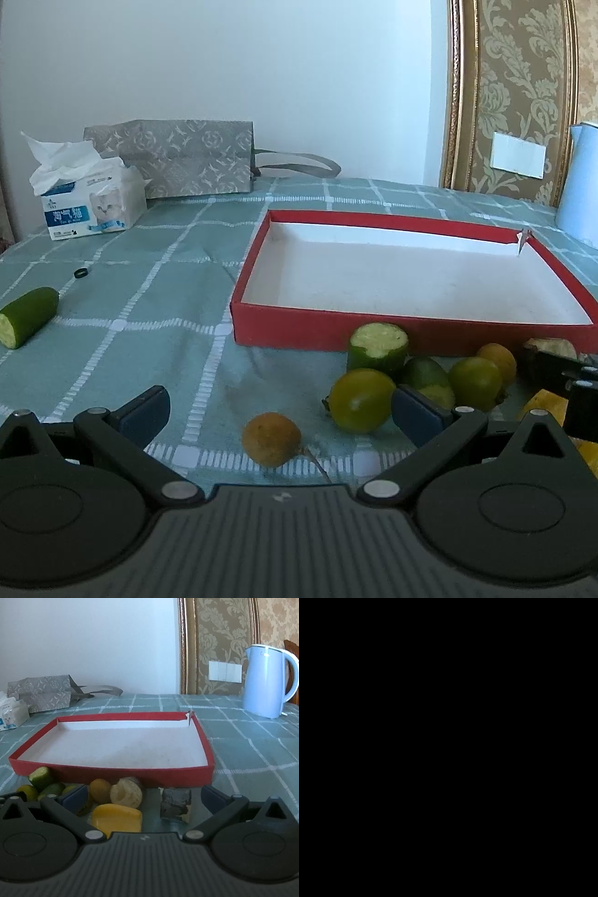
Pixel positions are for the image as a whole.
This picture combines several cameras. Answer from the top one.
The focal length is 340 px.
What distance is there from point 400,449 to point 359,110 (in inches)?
30.15

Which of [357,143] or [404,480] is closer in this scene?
[404,480]

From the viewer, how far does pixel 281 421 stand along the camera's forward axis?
0.152 meters

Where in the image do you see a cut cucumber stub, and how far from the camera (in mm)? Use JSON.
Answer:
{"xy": [377, 352], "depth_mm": 177}

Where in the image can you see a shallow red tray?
(413, 334)

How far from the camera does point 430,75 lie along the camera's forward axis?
2.161ft

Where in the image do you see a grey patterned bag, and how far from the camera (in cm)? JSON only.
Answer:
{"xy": [188, 157], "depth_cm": 48.8}

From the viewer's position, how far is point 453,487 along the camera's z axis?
57 millimetres

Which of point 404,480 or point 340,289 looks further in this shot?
point 340,289

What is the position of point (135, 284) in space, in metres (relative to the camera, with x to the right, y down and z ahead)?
(-0.150, -0.014, 0.292)

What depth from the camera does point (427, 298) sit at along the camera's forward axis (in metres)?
0.282

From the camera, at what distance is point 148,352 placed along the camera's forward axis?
218mm

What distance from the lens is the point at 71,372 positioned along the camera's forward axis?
19.4 centimetres

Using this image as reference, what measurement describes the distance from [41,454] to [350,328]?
0.178 m

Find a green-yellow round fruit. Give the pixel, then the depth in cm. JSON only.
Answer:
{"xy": [361, 400], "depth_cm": 15.8}

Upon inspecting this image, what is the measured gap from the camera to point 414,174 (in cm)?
79.5

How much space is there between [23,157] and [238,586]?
1.148 m

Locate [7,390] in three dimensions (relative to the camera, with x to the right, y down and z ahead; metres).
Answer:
(-0.202, 0.063, 0.169)

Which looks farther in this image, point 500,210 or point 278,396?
point 500,210

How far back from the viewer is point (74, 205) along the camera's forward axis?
36.9 centimetres

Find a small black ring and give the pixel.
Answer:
(80, 273)

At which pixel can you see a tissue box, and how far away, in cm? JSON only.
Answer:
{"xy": [87, 208], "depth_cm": 37.5}

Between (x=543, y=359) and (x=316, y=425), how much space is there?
13.7cm
